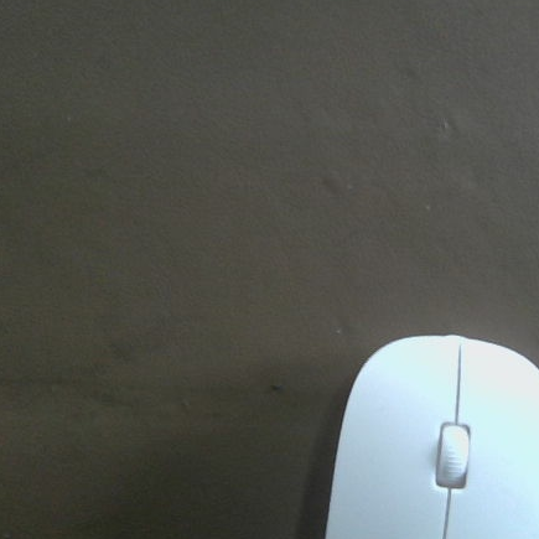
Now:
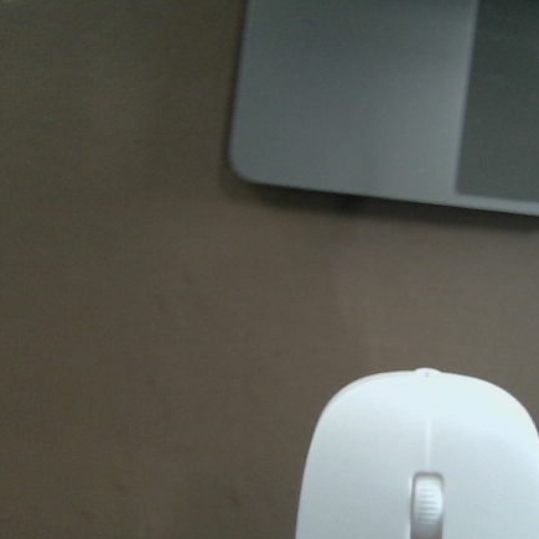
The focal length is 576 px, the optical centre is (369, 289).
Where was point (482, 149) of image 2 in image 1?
out of view
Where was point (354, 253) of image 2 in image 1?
out of view
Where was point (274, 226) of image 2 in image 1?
out of view
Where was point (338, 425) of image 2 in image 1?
moved
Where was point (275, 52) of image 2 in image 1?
out of view
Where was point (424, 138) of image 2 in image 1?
out of view
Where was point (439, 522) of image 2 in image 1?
moved
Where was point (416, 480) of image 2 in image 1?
moved
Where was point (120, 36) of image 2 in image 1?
out of view
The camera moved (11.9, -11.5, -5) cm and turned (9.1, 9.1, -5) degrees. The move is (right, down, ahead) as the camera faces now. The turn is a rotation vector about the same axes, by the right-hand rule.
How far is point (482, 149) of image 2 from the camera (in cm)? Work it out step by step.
Same point in image 1: out of view, so can't triangulate
Depth: about 23.6 cm
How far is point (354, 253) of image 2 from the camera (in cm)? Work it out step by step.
Same point in image 1: out of view, so can't triangulate
Depth: about 23.0 cm
